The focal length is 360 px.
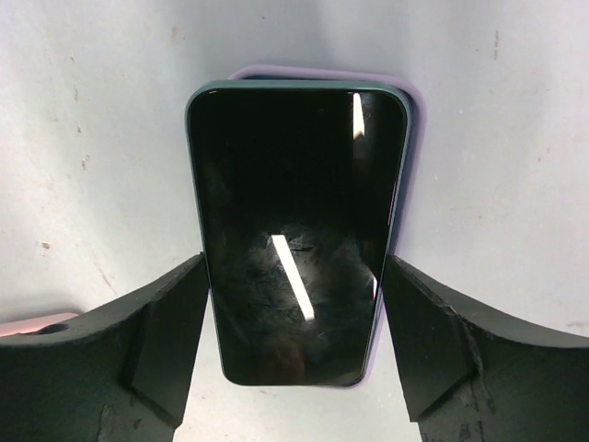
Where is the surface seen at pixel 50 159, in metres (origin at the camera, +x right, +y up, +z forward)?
(-0.119, 0.031, 0.171)

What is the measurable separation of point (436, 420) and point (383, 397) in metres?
0.113

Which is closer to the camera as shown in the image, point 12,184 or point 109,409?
point 109,409

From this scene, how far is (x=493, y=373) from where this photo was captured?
0.214 feet

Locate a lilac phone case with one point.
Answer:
(405,184)

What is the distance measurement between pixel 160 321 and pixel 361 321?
9.3cm

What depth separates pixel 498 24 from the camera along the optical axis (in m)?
0.124

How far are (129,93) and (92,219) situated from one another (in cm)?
6.8

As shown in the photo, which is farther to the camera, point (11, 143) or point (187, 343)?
point (11, 143)

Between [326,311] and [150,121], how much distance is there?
4.46 inches

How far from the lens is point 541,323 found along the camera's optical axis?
0.541ft

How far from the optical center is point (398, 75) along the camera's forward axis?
0.135 metres

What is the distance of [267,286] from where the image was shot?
0.507 feet

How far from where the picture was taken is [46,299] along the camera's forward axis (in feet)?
0.676

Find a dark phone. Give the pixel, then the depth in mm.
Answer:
[294, 167], 130 mm

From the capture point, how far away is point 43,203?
181 mm

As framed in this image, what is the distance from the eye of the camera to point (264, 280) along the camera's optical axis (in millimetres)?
153

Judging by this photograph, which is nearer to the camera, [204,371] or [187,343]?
[187,343]

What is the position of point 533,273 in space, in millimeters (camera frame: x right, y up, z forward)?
(103, -22, 157)
